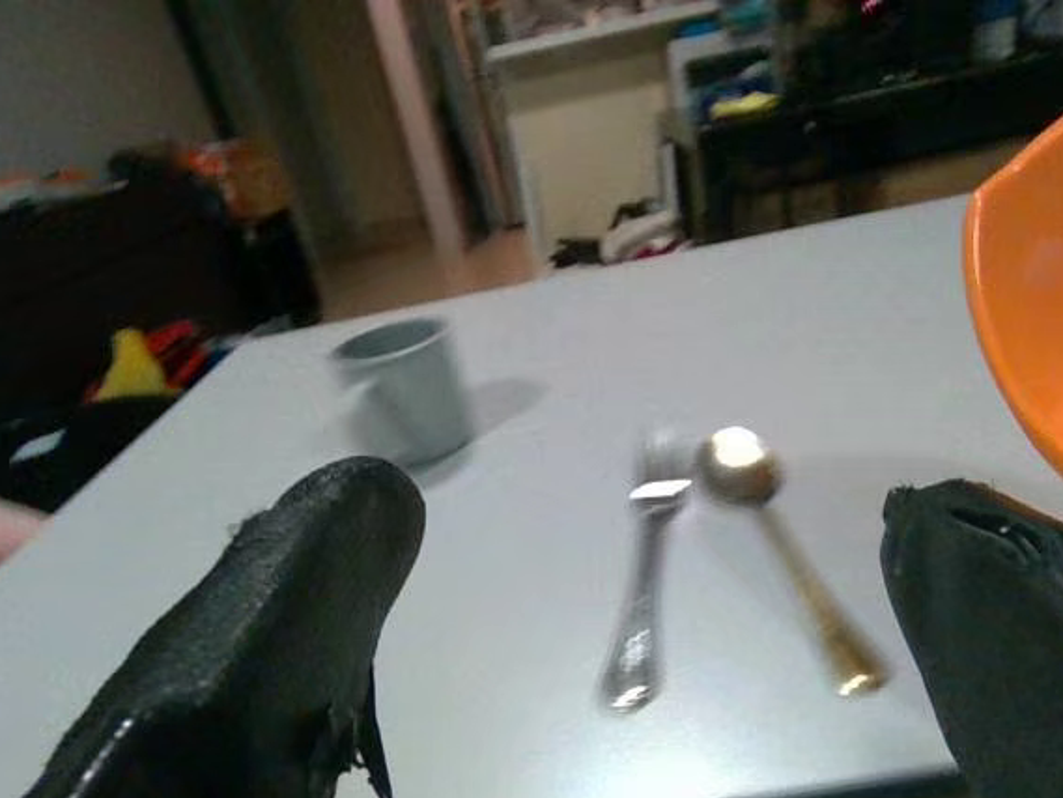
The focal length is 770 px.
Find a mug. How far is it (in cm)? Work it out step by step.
Position in the image: (404, 365)
Endpoints: (362, 406), (458, 378)
Apparent size = sqrt((458 - 362)^2 + (406 - 378)^2) = 100 px
True size ≈ 5.9 cm
Distance = focal length * true size / apparent size = 770 * 5.9 / 100 = 45.4 cm
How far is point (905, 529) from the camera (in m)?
0.10
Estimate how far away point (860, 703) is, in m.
0.26
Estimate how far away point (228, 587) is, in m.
0.07
